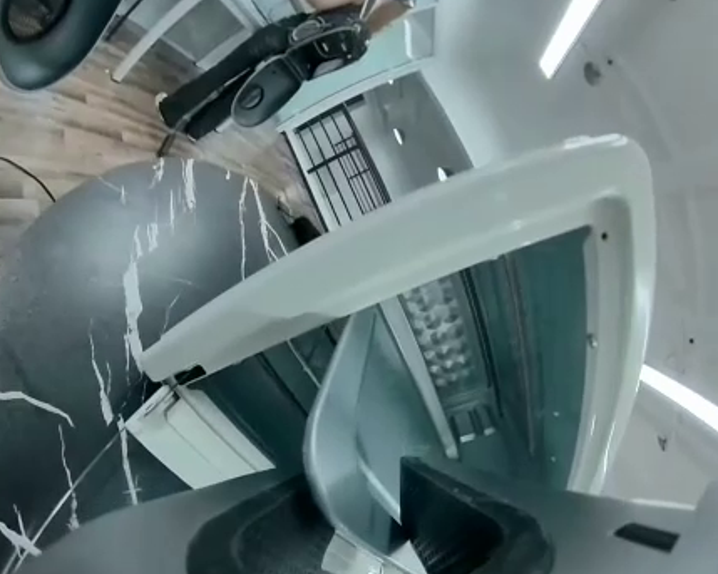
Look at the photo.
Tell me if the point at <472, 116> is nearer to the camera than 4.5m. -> Yes
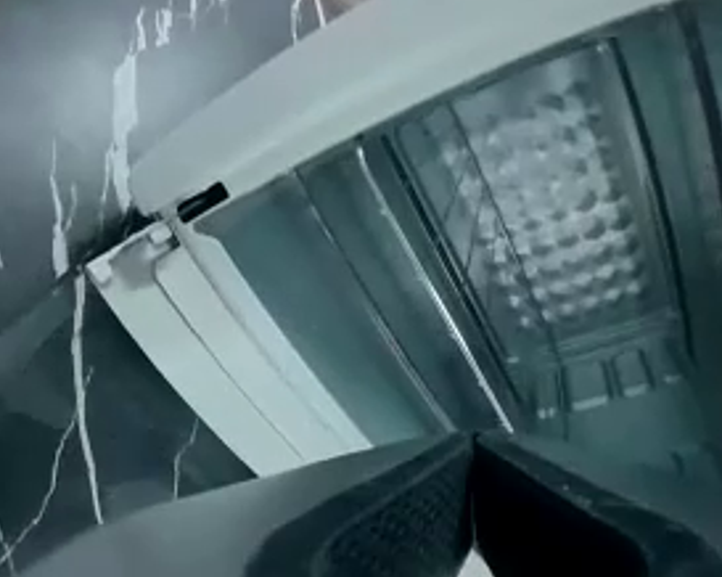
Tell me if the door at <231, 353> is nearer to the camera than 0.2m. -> Yes
